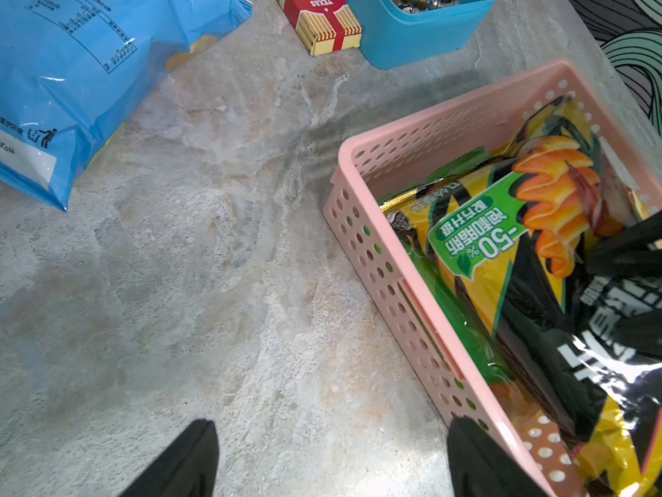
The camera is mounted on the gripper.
Q: To push the light blue bag located at column 34, row 67 off the farther of the photo's left and right edges, which side of it do I poke, left or right?
A: left
Q: Would panning the wrist camera slightly left bring the light blue bag located at column 34, row 67 nearer the image centre?
A: yes
